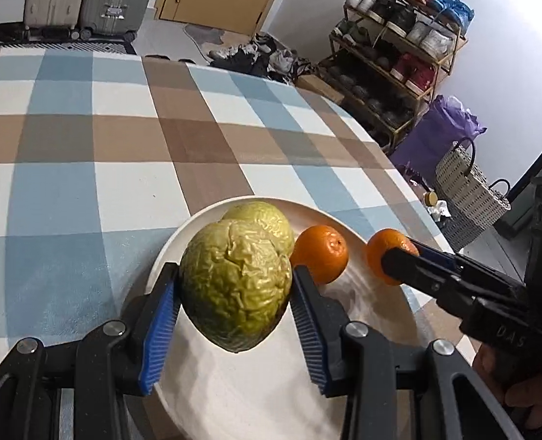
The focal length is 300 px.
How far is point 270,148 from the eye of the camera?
0.360m

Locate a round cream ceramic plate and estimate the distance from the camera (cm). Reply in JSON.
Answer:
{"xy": [244, 415], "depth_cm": 15.8}

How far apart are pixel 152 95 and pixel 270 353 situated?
1.012ft

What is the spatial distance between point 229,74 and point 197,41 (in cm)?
173.6

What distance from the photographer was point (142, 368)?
6.5 cm

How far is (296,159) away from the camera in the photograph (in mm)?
372

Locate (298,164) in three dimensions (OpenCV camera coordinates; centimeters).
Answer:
(3.5, -6.9, 36.9)

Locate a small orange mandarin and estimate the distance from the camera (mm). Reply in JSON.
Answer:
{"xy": [320, 254], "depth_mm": 229}

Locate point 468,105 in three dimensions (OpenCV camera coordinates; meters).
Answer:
(1.238, -0.654, 1.454)

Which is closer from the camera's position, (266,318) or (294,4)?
(266,318)

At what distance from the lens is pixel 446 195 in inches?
43.67

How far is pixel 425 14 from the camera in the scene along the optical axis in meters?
1.235

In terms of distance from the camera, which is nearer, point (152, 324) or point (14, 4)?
point (152, 324)

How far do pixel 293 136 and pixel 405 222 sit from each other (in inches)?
8.08

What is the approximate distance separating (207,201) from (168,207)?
37 mm

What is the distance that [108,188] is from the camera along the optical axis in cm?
21.4

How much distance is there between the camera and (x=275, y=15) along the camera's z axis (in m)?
2.369

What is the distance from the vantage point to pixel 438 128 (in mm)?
1336

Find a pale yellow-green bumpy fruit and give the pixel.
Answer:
[268, 220]

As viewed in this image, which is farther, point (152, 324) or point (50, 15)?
point (50, 15)
